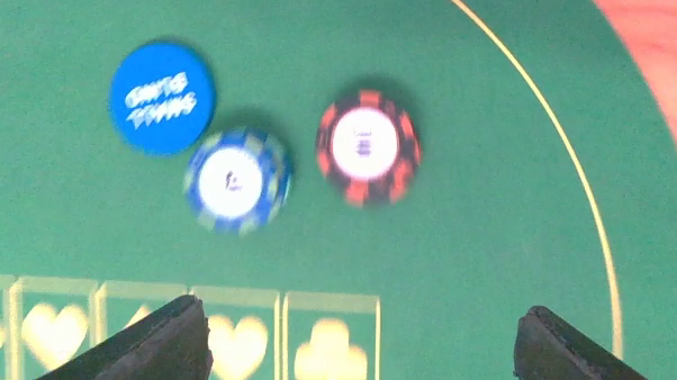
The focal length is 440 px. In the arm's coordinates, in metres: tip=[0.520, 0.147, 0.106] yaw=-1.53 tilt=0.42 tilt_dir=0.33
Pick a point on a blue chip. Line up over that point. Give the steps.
Blue chip: pixel (161, 91)
Spot straight below the gripper: (394, 238)
Gap right in the picture ≈ -0.103 m
Gap up in the picture ≈ 0.063 m
Picture right, in the arm's axes = (cos(yaw), sin(yaw)) = (cos(-1.53), sin(-1.53)) = (0.041, -0.999)
Picture up, in the arm's axes = (-sin(yaw), cos(yaw)) = (0.999, 0.041)
Move = gap right * picture right + gap up * picture up = -0.103 * (0.041, -0.999) + 0.063 * (0.999, 0.041) = (0.059, 0.105) m
Goal = tip + move = (0.520, 0.147) + (0.059, 0.105) = (0.579, 0.252) m
Distance to move = sqrt(0.059^2 + 0.105^2) = 0.120 m
Lined up to begin with (within 0.02 m)? 0.120 >= 0.02, so no
